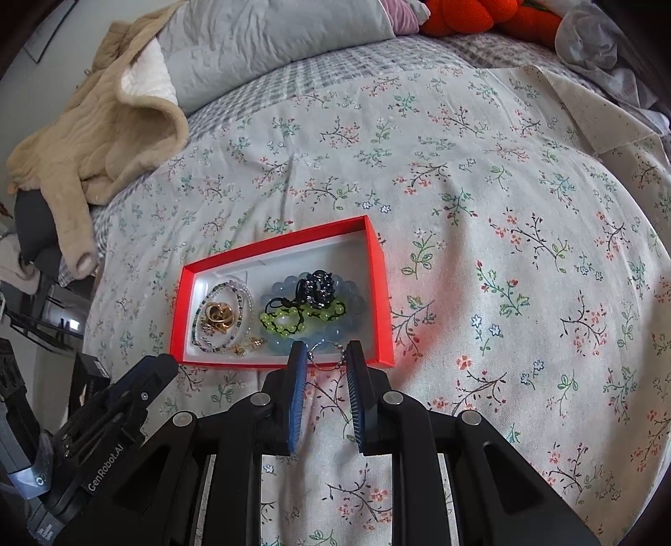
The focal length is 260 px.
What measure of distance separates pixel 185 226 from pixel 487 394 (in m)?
0.433

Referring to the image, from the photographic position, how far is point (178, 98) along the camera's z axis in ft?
1.568

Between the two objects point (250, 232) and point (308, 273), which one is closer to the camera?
point (308, 273)

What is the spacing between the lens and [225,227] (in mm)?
309

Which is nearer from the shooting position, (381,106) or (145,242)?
(381,106)

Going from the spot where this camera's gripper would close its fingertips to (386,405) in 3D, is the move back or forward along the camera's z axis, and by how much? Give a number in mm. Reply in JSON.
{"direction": "back", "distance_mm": 57}

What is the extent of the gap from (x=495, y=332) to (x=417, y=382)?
2.65 inches

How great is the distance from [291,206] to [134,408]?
23.9 centimetres

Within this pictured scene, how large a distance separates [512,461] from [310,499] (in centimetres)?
16.7

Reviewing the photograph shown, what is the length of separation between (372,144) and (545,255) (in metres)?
0.242

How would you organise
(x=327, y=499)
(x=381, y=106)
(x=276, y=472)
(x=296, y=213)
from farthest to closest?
(x=381, y=106), (x=296, y=213), (x=276, y=472), (x=327, y=499)

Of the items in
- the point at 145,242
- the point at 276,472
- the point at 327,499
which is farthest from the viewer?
the point at 145,242

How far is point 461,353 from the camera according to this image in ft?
0.515

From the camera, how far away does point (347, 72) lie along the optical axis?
32.4cm

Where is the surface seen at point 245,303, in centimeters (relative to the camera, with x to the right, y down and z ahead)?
(-6.8, 1.6, 20.4)

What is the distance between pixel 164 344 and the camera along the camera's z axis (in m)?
0.268

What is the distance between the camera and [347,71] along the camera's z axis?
0.325 metres

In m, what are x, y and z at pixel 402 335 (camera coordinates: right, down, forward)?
(0.055, 0.037, 0.184)

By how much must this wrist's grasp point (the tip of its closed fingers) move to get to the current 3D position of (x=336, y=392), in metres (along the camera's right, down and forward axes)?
(0.005, 0.044, 0.051)

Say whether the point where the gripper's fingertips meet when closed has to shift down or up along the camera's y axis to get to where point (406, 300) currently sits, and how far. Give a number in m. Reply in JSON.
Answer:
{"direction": "up", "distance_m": 0.024}

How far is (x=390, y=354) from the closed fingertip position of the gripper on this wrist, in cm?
5.2

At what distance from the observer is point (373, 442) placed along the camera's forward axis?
0.064 m

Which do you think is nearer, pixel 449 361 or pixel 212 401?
pixel 449 361

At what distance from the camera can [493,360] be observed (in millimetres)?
150

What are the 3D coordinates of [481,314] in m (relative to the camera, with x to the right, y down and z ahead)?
(0.111, 0.022, 0.162)

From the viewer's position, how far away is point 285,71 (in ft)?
1.465
